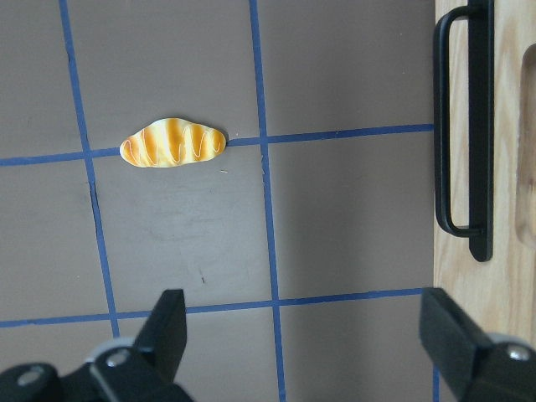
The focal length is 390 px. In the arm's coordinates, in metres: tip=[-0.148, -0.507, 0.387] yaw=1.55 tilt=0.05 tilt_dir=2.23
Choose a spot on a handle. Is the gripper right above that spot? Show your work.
Handle: pixel (482, 108)
Spot straight below the gripper: (278, 179)
Gap right in the picture ≈ 0.174 m
Gap up in the picture ≈ 0.084 m
Picture right, in the arm's axes = (cos(yaw), sin(yaw)) = (cos(1.55), sin(1.55)) = (0.021, 1.000)
Picture up, in the arm's axes = (-sin(yaw), cos(yaw)) = (-1.000, 0.021)
Move = gap right × picture right + gap up × picture up = 0.174 × (0.021, 1.000) + 0.084 × (-1.000, 0.021) = (-0.080, 0.176) m
New position = tip + move = (-0.148, -0.507) + (-0.080, 0.176) = (-0.228, -0.331) m
Length of the move = √((-0.080)² + 0.176²) = 0.193 m
Lined up (within 0.02 m)? 0.193 ≥ 0.02, so no
